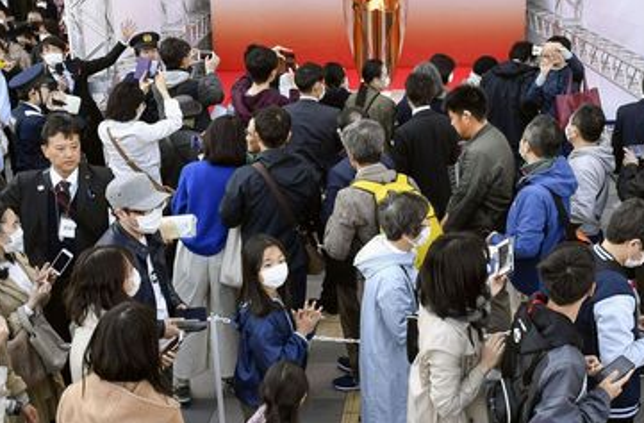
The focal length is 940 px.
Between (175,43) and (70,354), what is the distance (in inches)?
158

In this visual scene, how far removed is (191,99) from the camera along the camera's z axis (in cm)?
677

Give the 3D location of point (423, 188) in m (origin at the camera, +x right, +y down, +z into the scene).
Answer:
(0.65, -0.15, 6.01)

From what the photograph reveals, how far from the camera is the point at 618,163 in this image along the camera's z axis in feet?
20.8

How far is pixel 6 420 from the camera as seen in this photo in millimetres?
3619

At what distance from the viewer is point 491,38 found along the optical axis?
45.3 ft

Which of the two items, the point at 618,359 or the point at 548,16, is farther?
the point at 548,16

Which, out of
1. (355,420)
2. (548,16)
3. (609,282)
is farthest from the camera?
(548,16)

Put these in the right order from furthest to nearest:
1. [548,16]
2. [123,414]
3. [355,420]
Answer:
[548,16] > [355,420] > [123,414]

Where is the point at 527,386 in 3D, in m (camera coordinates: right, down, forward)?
(0.66, 0.56, 2.99)

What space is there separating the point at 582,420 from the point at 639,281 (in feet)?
9.00

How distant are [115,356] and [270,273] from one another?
1.17 m

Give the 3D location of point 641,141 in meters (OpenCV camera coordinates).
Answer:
(2.05, -0.45, 5.94)

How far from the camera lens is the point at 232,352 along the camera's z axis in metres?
5.18

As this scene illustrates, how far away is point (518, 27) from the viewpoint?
13.8 meters

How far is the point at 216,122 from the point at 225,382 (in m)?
1.55

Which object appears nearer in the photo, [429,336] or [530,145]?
[429,336]

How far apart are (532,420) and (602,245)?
34.5 inches

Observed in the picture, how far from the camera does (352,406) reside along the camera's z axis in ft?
17.5

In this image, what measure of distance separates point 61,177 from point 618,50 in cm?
830

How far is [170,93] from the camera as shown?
710cm

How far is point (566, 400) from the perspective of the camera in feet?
9.47

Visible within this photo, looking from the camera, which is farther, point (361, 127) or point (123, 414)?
point (361, 127)
